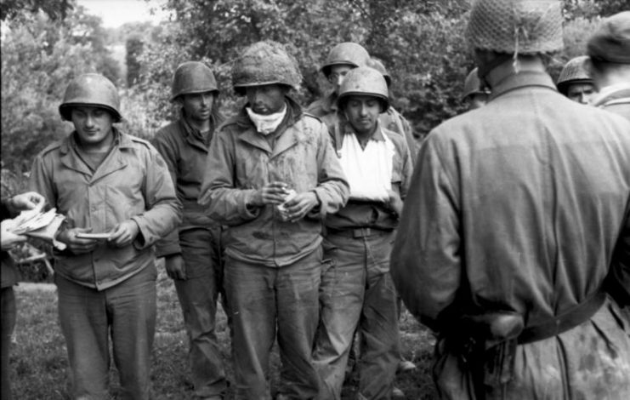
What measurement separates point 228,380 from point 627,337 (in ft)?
13.6

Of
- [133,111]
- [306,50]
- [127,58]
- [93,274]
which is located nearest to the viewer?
[93,274]

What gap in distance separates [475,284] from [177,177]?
12.5ft

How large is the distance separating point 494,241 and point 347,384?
4.23m

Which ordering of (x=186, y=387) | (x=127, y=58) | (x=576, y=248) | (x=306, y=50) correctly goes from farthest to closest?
1. (x=127, y=58)
2. (x=306, y=50)
3. (x=186, y=387)
4. (x=576, y=248)

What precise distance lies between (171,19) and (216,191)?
5.60 m

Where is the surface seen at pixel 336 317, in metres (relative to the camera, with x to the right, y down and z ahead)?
(0.15, 0.82, 5.78)

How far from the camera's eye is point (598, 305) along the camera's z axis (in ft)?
10.8

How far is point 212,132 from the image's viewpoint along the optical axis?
6.59 metres

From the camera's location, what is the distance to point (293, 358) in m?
5.50

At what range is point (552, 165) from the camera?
3004 mm

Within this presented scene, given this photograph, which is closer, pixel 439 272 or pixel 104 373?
pixel 439 272

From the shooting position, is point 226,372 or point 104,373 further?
point 226,372

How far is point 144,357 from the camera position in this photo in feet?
17.4

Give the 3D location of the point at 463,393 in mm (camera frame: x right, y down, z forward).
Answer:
(576, 749, 3207)

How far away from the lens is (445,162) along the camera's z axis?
9.98 feet

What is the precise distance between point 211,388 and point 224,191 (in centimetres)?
179

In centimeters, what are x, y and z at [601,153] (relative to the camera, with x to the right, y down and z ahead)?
(106, -17, 306)

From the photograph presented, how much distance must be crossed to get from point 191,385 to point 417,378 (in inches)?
74.0

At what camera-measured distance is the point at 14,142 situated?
23.1 m

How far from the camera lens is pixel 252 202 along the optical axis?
5.11 metres

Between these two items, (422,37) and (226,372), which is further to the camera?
(422,37)

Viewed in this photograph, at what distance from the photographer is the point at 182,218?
20.9 feet
